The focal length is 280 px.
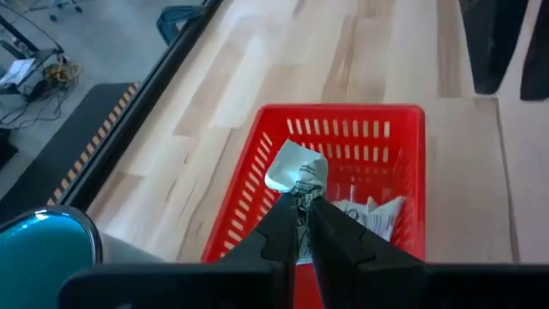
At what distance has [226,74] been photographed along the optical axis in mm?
346

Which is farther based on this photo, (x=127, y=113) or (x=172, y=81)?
(x=172, y=81)

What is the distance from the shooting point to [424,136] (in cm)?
16.1

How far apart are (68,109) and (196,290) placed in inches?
104.61

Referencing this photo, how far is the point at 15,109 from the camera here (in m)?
2.35

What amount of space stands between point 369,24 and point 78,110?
7.714 feet

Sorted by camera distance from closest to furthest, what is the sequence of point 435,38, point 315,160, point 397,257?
1. point 397,257
2. point 315,160
3. point 435,38

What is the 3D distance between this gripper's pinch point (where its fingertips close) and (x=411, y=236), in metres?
0.07

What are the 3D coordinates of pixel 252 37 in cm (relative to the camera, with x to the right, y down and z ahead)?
(-3.3, -16.2, 37.4)

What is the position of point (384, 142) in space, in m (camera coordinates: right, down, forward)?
(0.077, -0.010, 0.198)

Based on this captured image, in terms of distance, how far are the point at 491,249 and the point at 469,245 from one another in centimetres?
1.1

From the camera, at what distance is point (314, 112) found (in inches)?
7.82

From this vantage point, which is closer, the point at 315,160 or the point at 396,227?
the point at 315,160

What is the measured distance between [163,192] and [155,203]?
1.2 cm

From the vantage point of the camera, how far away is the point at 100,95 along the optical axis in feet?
6.82

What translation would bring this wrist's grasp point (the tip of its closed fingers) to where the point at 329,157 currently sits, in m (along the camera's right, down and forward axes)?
(0.033, -0.019, 0.117)

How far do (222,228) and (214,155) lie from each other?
12.0 cm

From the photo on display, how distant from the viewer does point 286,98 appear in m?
0.29

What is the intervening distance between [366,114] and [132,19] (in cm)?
326.6

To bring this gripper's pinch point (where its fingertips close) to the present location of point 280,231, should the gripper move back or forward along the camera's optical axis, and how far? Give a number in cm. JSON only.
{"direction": "back", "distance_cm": 3.7}

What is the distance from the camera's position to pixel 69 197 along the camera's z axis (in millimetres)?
278

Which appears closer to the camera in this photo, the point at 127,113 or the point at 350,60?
the point at 350,60

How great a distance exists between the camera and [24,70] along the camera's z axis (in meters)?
2.38

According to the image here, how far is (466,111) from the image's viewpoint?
22.4 cm

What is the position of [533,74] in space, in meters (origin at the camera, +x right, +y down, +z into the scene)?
(0.096, -0.031, 0.103)

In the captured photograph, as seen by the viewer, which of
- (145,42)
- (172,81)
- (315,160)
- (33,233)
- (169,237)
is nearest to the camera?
(315,160)

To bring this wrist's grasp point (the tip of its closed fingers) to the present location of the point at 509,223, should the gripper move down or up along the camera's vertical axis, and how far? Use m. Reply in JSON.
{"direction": "down", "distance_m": 0.023}
